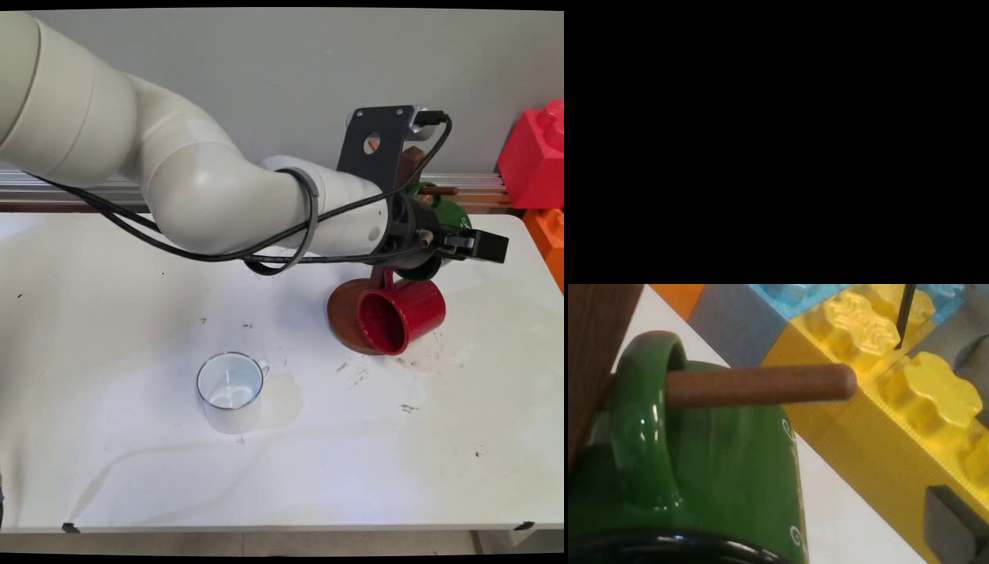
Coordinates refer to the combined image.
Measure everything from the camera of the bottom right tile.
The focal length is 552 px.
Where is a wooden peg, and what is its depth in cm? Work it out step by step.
Position in the image: (764, 384)
Edge pixels: (666, 390), (857, 382)
Apparent span = sqrt((857 - 666)^2 + (390 - 382)^2) = 191 px
True span: about 4.4 cm
Depth = focal length * true span / apparent span = 552 * 4.4 / 191 = 12.7 cm
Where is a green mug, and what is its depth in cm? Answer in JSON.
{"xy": [723, 481], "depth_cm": 14.2}
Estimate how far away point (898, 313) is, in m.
0.952
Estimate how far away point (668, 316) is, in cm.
60.3
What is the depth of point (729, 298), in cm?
95.7
